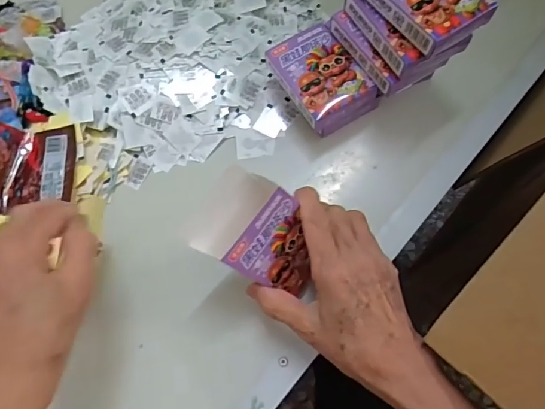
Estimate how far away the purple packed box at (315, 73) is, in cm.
42.7
